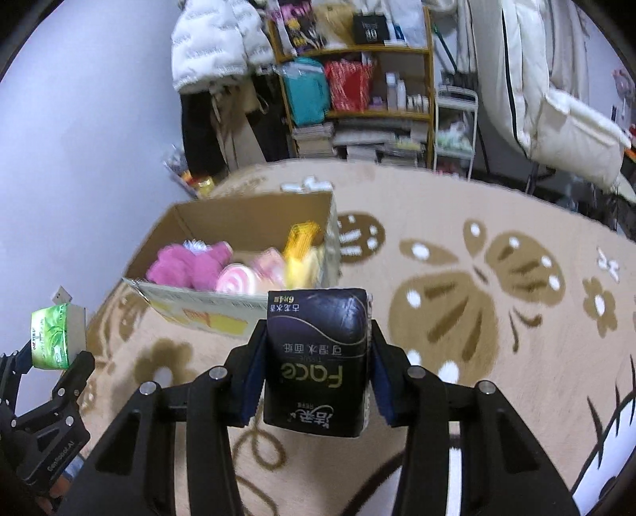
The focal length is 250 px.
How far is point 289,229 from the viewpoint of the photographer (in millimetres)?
322

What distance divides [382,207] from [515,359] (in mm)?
324

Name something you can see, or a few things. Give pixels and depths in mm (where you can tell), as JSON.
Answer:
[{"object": "pink plush", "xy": [187, 264], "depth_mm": 262}, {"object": "beige rug", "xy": [523, 370]}, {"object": "pink-and-white swirl toy", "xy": [239, 280], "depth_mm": 256}, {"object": "black tissue pack", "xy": [318, 357], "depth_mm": 92}]

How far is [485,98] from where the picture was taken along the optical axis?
2.069 feet

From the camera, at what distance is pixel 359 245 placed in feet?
1.18

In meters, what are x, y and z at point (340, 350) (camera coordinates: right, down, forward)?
(0.009, 0.034, 0.091)

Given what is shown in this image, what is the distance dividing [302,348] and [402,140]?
1202 millimetres

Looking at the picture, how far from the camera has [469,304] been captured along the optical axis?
0.26 metres

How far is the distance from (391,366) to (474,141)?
115.2 cm

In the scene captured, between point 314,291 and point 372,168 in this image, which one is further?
point 372,168

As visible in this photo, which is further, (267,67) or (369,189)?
(267,67)

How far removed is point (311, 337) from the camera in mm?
96

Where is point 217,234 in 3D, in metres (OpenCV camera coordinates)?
(-0.153, -0.045, 0.353)

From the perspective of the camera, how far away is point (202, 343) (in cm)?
28.6

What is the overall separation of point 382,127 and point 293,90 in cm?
45.6

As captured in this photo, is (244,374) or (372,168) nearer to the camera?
(244,374)

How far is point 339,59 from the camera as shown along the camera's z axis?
0.81m

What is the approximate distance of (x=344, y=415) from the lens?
0.08 metres
